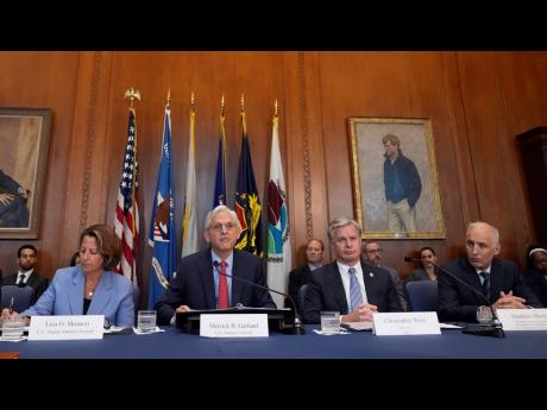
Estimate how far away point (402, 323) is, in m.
1.687
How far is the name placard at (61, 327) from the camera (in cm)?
158.7
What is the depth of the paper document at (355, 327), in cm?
192.0
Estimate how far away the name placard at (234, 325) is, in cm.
164.1
